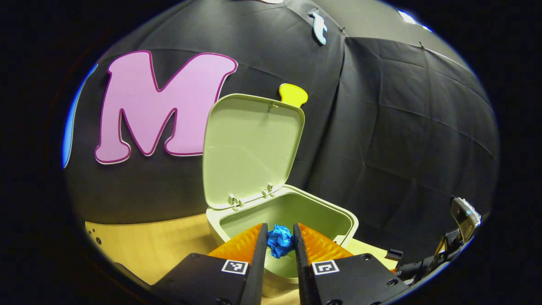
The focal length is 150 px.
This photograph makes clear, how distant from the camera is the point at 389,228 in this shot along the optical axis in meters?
0.568

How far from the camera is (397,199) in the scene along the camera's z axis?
61.7 cm

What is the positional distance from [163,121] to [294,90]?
18.66 inches

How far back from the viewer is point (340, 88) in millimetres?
753

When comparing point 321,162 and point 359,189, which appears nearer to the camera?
point 359,189

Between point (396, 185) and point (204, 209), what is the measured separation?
1.011 meters

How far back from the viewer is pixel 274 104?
232 millimetres

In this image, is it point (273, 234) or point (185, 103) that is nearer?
point (273, 234)

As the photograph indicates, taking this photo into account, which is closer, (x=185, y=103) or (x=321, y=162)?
(x=185, y=103)

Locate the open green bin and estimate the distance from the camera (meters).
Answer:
(306, 215), 0.305 meters

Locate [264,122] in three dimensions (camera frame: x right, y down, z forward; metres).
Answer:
(-0.012, -0.056, 0.238)

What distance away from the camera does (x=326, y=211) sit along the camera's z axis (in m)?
0.269

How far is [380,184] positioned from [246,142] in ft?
2.425

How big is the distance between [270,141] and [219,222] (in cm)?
18.3

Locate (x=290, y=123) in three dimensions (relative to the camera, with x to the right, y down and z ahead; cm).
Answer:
(3.8, -6.6, 28.5)

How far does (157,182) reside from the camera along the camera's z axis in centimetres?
30.9

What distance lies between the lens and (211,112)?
0.538 ft

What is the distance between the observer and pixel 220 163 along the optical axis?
0.205 metres
